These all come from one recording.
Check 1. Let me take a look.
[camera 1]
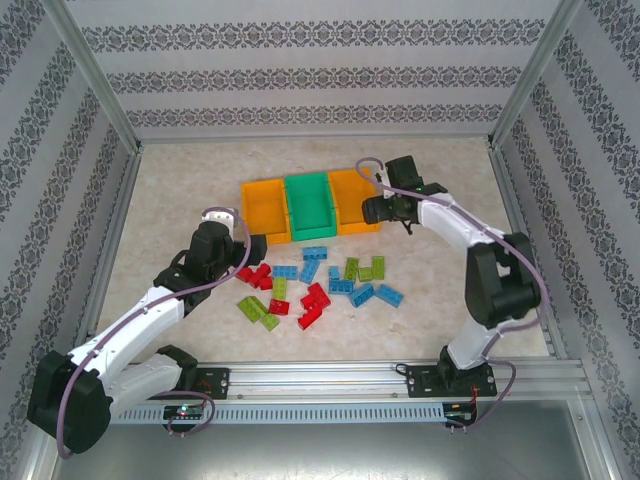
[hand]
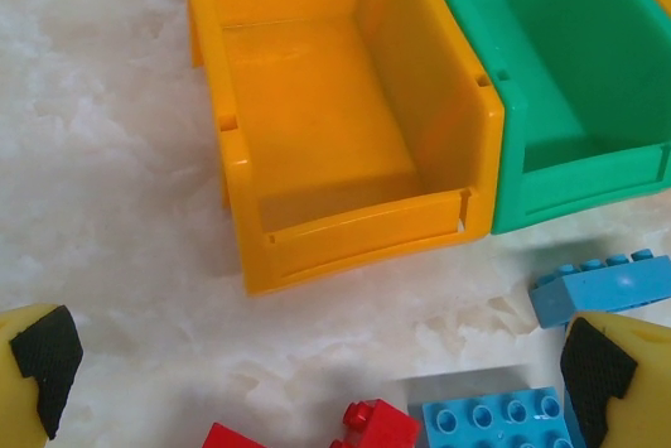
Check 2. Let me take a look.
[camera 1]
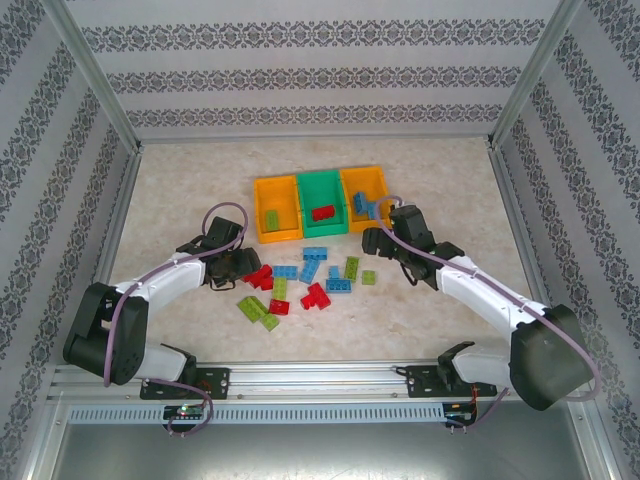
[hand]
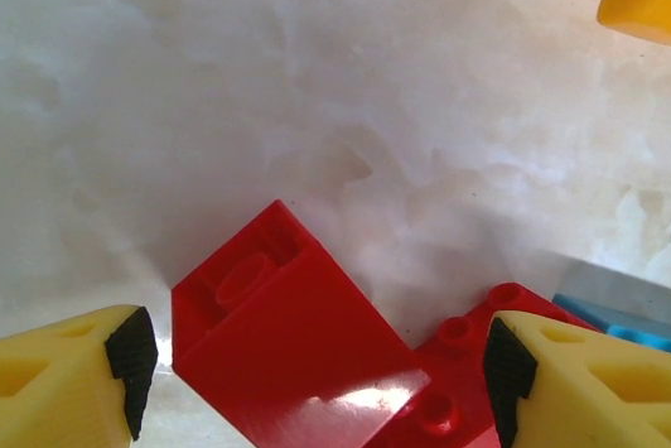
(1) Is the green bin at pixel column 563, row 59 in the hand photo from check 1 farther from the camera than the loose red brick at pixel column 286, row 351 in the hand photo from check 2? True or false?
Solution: true
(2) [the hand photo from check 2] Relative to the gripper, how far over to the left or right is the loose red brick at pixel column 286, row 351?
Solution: left by 5 millimetres
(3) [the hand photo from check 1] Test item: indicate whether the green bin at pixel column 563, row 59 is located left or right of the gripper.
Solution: right
